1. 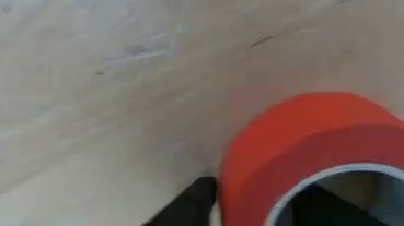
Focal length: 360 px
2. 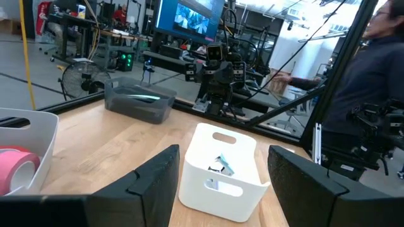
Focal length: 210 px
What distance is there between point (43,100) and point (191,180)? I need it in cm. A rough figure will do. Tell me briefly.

287cm or so.

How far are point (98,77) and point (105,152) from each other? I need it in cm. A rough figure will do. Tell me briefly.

Close to 237cm.

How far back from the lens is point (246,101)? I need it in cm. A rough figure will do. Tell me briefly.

Around 106cm.

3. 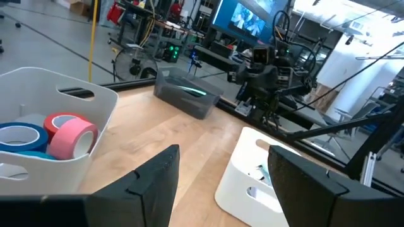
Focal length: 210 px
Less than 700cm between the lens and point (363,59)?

Yes.

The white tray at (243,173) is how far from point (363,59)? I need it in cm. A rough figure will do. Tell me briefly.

Straight line: 535cm.

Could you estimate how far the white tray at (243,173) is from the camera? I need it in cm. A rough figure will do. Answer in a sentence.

The white tray at (243,173) sits about 29cm away.

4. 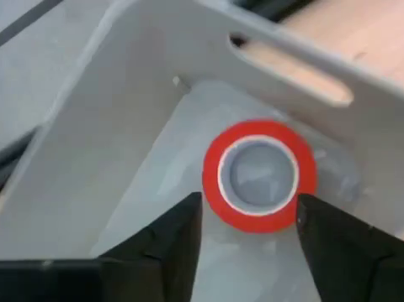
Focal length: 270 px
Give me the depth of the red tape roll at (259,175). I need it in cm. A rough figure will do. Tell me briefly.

14cm.

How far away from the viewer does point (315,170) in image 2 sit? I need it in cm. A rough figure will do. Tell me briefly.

About 7cm from the camera.

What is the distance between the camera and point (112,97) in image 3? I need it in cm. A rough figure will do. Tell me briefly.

34cm or so.

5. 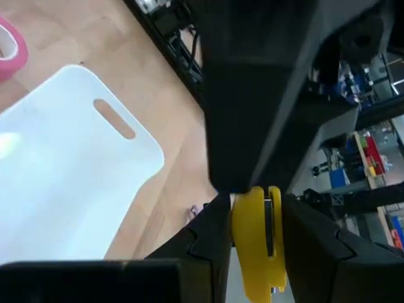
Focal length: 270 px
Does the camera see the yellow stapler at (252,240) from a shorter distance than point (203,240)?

No.

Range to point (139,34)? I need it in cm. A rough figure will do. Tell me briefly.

Around 51cm.

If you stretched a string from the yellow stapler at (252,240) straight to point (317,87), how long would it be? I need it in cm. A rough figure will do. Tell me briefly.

9cm or so.

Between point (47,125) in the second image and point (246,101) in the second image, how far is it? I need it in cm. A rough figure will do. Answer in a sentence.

My estimate is 88cm.

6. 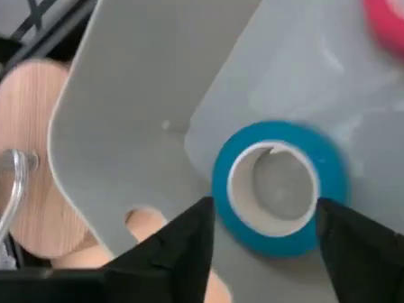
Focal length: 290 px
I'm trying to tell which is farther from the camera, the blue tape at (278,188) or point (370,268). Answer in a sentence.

The blue tape at (278,188) is the more distant one.

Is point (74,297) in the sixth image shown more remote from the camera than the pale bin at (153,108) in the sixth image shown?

No.

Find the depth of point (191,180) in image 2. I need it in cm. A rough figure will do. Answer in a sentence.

Its depth is about 31cm.

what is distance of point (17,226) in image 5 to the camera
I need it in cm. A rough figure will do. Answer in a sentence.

I'd estimate 26cm.

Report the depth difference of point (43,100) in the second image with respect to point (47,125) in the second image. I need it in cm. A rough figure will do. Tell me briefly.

Looks like 212cm.

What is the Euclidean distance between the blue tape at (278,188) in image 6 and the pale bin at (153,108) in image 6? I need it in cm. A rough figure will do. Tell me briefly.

Around 7cm, point to point.

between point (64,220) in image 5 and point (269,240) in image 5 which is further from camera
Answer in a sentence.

My answer is point (64,220) in image 5.

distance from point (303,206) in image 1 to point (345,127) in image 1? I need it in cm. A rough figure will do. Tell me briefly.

Best guess: 3cm.

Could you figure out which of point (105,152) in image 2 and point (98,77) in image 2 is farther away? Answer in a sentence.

The farther one is point (98,77) in image 2.

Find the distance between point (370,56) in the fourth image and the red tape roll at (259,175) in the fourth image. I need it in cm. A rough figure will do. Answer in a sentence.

It's about 10cm.

